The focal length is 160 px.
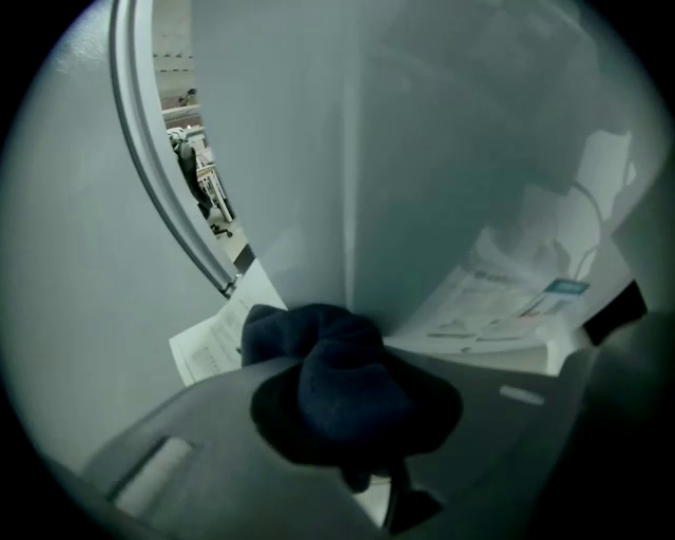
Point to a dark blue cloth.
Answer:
(332,370)

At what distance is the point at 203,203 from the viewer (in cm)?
114.5
